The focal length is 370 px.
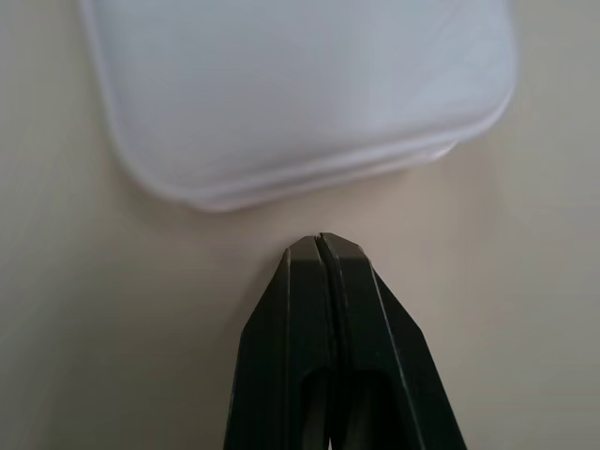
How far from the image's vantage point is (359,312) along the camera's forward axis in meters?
0.062

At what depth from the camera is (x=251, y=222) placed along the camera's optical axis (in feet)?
0.301

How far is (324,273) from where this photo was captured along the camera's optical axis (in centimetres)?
7.2

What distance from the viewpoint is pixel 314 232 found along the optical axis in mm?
93

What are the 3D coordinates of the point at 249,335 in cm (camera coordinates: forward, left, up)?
(6.1, 0.7, -1.8)

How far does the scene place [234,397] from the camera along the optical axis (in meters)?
0.053

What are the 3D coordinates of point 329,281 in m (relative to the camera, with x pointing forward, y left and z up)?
(0.071, -0.007, -0.011)

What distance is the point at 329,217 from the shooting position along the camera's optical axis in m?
0.094

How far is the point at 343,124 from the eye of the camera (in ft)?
0.292

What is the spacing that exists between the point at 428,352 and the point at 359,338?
12mm

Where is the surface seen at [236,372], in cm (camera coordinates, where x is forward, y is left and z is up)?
(5.6, 0.9, -2.3)

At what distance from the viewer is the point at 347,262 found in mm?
72

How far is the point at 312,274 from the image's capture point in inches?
2.78
